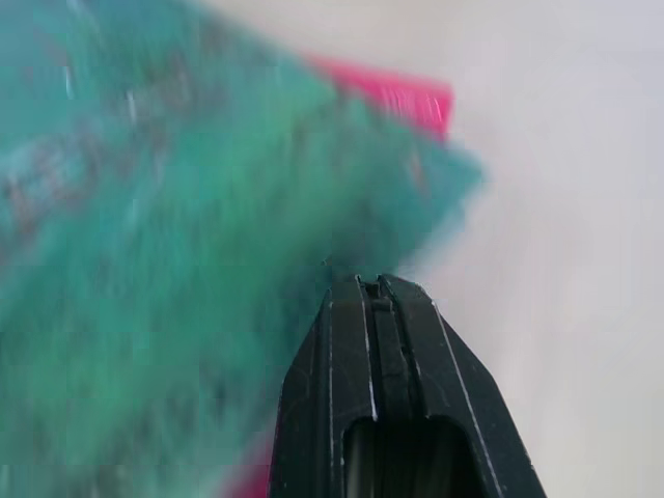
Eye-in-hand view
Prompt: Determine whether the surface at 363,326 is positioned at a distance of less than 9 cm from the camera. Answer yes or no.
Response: Yes

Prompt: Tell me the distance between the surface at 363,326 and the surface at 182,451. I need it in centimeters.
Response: I'd say 5.4 cm.

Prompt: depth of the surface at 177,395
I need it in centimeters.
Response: It's about 9.4 cm away.

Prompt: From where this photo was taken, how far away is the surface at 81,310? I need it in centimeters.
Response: That's 10.6 cm.

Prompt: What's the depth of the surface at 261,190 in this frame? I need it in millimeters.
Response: It's roughly 118 mm from the lens.

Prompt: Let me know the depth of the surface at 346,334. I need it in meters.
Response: Roughly 0.066 m from the viewpoint.

